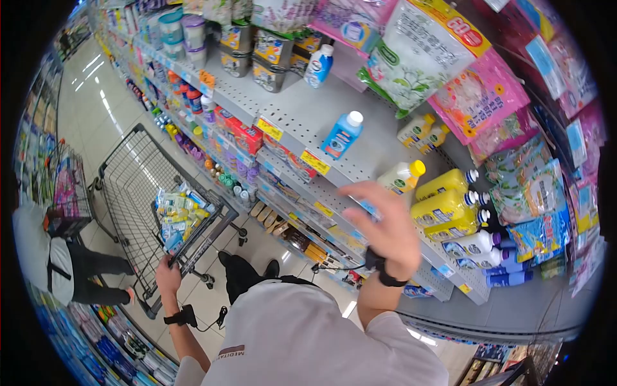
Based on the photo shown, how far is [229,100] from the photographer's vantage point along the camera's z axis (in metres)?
0.53

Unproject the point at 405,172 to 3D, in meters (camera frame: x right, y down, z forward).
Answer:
(0.206, -0.043, 0.399)

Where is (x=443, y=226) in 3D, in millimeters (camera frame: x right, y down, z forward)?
(348, 93, 433)

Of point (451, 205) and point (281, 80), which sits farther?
point (281, 80)

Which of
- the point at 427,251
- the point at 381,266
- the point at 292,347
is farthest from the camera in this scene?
the point at 427,251

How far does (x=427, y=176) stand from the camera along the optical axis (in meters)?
0.60

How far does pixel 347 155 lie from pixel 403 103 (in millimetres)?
206

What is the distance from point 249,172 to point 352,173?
0.68 m

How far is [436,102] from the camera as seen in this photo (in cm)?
33.0

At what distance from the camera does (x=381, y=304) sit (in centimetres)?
35.1

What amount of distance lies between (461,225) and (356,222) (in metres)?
0.33

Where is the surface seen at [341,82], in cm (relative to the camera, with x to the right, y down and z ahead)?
(10.0, -37.9, 60.6)

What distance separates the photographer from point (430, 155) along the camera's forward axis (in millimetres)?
626

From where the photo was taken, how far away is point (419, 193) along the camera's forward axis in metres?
0.52

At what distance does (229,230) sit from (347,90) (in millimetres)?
1277

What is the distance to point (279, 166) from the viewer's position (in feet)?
2.38

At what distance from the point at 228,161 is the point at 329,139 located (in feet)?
2.64

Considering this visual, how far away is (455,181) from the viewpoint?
411 millimetres

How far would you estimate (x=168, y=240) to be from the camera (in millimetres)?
891

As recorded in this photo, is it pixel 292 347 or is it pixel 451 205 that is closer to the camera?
pixel 292 347

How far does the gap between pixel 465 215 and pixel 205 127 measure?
106.5cm

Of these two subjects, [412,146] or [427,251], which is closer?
[427,251]

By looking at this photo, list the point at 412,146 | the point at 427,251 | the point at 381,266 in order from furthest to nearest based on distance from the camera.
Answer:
the point at 412,146 → the point at 427,251 → the point at 381,266
